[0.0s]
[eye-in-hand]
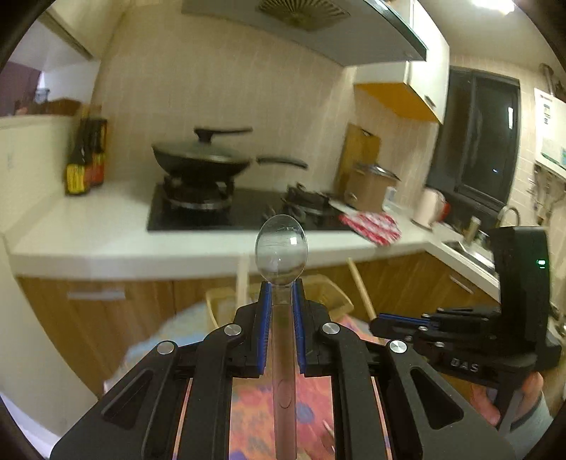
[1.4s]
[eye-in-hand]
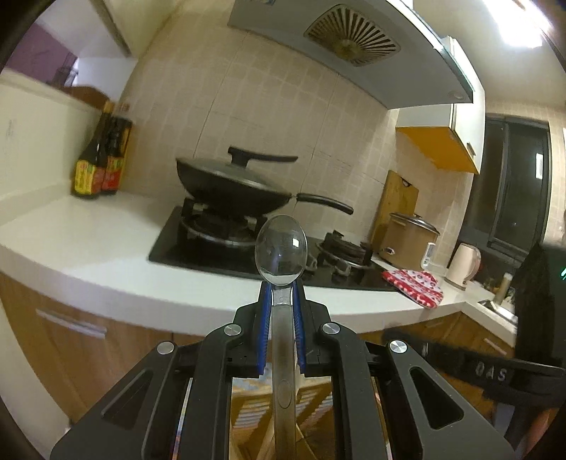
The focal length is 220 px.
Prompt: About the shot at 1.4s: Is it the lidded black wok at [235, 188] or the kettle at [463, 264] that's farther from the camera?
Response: The kettle

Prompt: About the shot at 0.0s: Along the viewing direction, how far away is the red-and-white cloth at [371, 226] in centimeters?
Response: 72.0 centimetres

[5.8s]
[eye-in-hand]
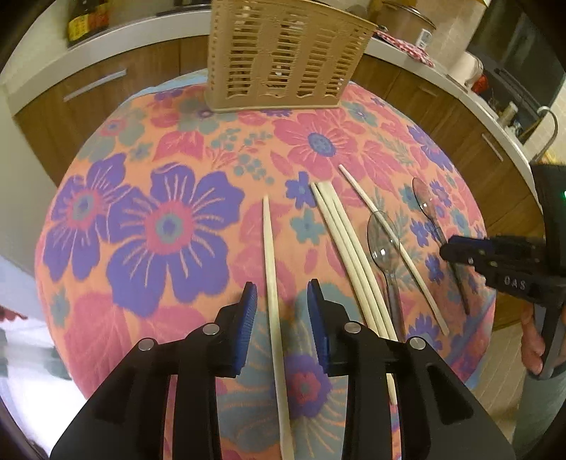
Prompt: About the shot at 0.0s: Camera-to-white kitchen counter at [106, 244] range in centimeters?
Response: 30.2 centimetres

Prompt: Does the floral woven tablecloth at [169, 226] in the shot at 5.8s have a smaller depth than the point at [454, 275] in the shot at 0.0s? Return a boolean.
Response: True

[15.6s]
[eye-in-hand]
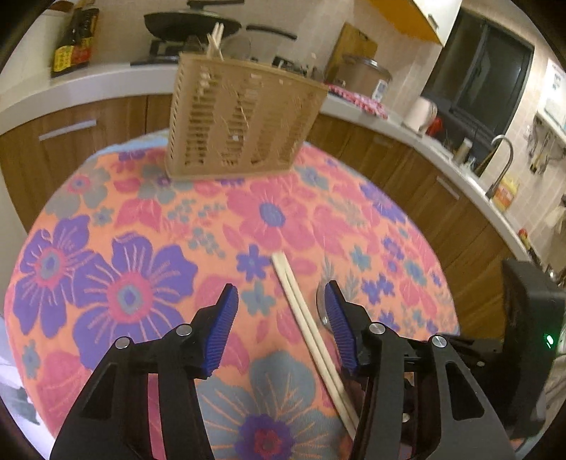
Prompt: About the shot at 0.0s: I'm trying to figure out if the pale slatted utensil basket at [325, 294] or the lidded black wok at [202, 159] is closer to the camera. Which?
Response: The pale slatted utensil basket

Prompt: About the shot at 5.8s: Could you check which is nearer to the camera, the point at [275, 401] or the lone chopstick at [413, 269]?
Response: The point at [275, 401]

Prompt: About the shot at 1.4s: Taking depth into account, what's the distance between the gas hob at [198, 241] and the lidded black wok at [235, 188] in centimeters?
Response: 13.4 centimetres

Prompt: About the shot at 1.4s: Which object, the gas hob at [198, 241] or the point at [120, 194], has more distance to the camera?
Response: The point at [120, 194]

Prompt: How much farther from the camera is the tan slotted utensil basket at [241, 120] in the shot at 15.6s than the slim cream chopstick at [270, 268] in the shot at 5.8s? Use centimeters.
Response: 6.9 centimetres

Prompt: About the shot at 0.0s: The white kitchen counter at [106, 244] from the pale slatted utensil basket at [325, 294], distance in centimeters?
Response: 39.9 centimetres

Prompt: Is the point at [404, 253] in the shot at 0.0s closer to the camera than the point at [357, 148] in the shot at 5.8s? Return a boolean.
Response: False

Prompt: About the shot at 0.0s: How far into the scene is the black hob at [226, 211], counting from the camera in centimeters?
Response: 58.3 centimetres

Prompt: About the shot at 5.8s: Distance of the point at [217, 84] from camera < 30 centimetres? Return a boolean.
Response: True

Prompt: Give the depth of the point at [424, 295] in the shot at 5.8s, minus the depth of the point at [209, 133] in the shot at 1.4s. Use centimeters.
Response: -53.3 centimetres

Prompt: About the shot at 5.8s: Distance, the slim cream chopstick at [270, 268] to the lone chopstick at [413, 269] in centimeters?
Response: 12.9 centimetres

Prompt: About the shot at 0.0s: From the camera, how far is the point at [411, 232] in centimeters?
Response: 92.8 centimetres

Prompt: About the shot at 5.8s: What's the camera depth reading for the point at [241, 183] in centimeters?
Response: 17.2 centimetres

